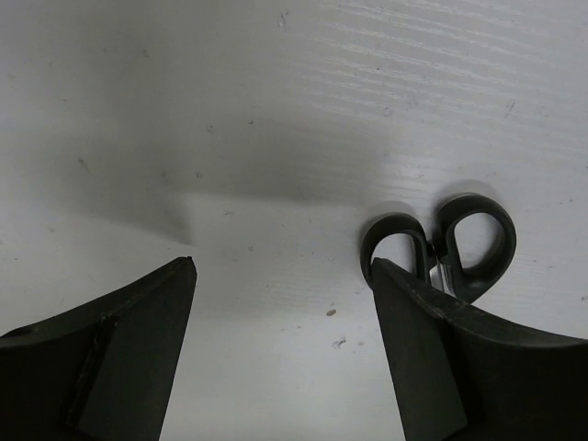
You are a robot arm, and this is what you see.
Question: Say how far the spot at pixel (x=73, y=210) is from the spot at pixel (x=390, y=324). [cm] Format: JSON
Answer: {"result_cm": 13.4}

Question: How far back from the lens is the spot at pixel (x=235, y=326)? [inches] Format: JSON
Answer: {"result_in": 7.7}

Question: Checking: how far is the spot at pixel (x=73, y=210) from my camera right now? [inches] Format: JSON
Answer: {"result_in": 5.8}

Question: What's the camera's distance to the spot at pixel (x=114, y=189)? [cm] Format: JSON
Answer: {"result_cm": 14.3}

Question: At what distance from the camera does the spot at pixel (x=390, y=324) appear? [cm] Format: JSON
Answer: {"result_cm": 12.1}

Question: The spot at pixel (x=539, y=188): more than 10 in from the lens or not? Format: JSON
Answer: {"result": false}

